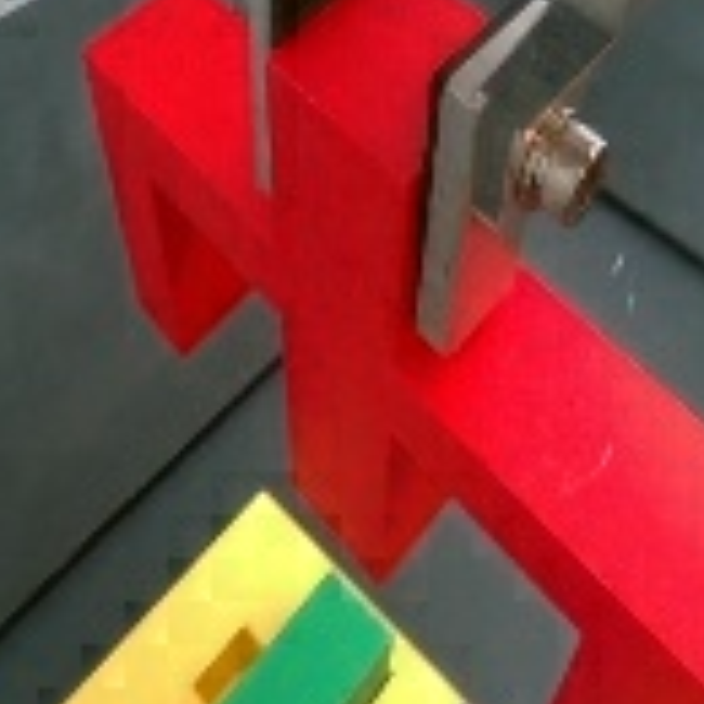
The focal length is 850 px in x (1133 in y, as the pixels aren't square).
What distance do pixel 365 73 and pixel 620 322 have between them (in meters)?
0.492

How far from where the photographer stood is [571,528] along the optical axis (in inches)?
5.26

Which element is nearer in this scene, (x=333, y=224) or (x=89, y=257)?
(x=333, y=224)

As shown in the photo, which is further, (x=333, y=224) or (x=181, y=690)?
(x=181, y=690)

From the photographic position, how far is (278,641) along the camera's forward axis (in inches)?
13.94

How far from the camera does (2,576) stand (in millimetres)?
433

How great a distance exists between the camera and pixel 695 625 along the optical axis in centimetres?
12.7

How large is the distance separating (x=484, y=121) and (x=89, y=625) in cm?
39.2

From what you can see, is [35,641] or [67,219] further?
[67,219]

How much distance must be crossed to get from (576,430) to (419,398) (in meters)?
0.026

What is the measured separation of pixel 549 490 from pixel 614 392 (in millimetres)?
19

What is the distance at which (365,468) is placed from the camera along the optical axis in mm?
175

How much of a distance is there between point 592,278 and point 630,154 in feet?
0.293

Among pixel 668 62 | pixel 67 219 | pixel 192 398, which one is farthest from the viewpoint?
pixel 668 62

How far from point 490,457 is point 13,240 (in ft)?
1.219

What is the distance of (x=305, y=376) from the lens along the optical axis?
17.5 cm

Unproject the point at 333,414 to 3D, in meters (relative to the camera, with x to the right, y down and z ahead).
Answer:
(-0.004, 0.010, 0.173)

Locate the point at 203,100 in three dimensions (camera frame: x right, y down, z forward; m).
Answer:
(-0.031, -0.039, 0.178)

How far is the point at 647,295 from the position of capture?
1.985 ft

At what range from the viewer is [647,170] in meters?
0.640

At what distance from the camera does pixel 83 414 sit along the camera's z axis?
464mm

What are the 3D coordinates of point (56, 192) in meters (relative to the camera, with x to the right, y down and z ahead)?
(-0.161, -0.065, 0.461)

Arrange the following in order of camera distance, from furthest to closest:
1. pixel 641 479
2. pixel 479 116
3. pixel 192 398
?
pixel 192 398 > pixel 641 479 > pixel 479 116
